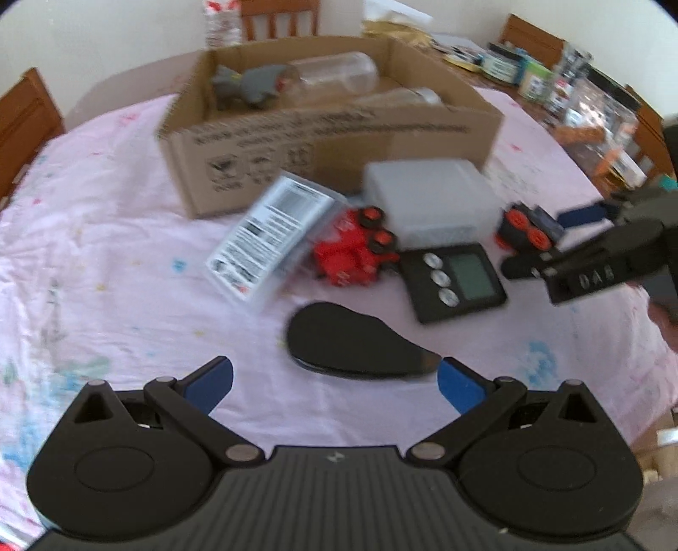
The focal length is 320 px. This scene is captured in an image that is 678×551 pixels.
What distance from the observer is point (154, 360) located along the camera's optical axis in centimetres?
16.2

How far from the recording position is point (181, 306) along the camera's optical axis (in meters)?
0.18

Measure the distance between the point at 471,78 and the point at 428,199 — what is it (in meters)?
0.46

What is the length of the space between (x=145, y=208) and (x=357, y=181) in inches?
6.80

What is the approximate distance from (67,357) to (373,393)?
0.20 meters

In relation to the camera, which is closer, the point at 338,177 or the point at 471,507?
the point at 471,507

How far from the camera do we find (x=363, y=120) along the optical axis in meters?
0.18

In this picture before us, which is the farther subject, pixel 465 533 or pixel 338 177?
pixel 338 177

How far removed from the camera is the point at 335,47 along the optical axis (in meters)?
0.32

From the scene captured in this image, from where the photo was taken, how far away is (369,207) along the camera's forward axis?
19.3 centimetres

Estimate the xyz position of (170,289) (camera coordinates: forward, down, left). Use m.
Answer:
(0.188, 0.003, 0.108)

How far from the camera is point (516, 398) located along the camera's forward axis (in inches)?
3.03

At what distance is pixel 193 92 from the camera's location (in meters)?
0.23

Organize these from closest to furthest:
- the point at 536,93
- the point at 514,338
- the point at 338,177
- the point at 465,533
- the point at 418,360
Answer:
the point at 465,533, the point at 418,360, the point at 514,338, the point at 338,177, the point at 536,93

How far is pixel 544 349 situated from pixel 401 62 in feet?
1.21

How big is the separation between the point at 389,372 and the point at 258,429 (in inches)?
2.91

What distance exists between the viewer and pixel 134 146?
10.74 inches

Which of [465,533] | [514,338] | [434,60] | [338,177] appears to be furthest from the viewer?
[434,60]

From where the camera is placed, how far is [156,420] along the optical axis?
82mm

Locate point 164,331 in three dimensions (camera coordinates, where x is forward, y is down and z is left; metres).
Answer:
(0.172, 0.029, 0.104)

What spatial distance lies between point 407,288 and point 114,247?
0.22 metres

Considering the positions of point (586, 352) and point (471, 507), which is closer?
point (471, 507)

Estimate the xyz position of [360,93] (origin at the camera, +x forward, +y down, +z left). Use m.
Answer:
(0.304, -0.211, -0.028)
